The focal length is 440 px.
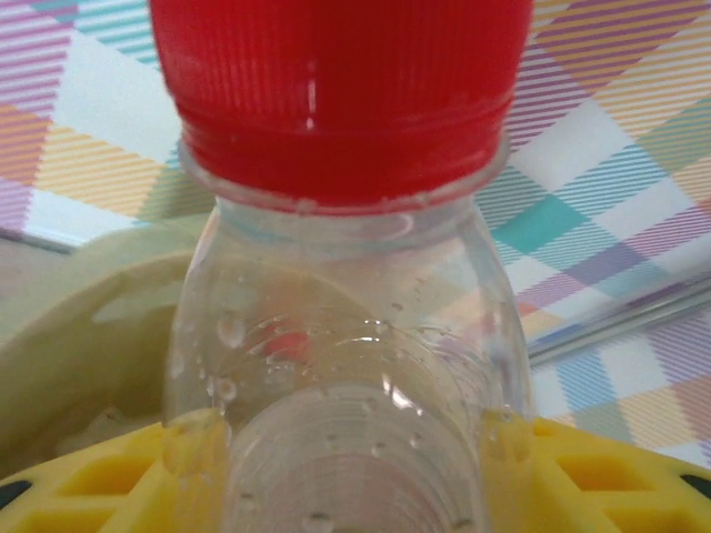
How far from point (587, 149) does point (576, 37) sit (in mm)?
130

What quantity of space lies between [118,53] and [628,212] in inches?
21.36

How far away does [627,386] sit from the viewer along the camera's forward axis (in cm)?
76.1

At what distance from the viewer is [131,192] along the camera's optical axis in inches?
16.02

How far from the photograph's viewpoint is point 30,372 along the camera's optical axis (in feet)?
0.58

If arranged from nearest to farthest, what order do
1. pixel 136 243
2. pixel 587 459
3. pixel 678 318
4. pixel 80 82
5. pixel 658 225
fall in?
pixel 587 459
pixel 136 243
pixel 80 82
pixel 658 225
pixel 678 318

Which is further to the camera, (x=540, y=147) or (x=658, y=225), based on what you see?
(x=658, y=225)

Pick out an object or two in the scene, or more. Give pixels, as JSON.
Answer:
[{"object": "red-capped bottle", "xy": [344, 355]}]

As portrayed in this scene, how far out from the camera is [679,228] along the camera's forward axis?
0.55 metres

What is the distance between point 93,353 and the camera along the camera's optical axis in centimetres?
22.7

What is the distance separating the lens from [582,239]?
1.817 feet

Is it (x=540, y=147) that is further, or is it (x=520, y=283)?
(x=520, y=283)

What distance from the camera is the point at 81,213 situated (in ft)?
1.39

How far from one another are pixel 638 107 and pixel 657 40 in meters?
0.06

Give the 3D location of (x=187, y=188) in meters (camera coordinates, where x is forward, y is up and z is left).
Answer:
(0.410, 0.075, 0.152)

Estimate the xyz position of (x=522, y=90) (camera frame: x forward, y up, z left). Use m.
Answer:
(0.353, 0.145, -0.141)

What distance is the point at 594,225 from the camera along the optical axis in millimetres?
531

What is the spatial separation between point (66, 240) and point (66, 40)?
0.763ft
